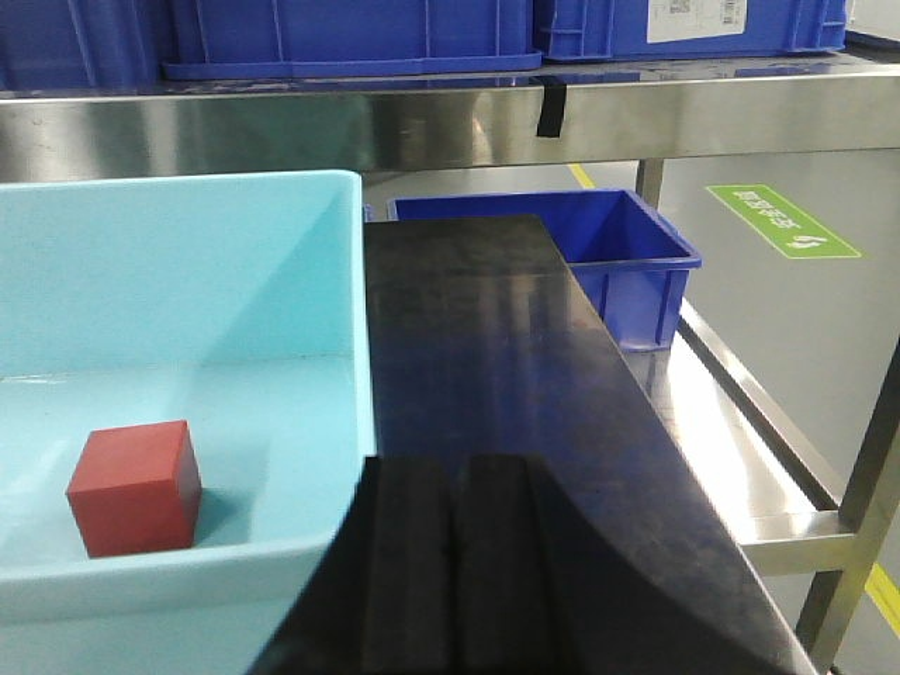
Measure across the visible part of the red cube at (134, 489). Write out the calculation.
Physical size ≈ 4.9 cm
Endpoints: (67, 497), (200, 482)
Size in the image = sqrt((200 - 67)^2 + (497 - 482)^2) = 134 px
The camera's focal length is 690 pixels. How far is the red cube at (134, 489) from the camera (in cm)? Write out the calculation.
Distance = focal length * physical size / size in the image = 690 * 4.9 / 134 = 25.2 cm
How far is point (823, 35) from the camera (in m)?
0.727
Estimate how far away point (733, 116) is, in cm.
53.2
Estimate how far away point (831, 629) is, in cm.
86.6
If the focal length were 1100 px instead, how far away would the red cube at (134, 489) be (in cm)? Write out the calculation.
Distance = focal length * physical size / size in the image = 1100 * 4.9 / 134 = 40.2 cm
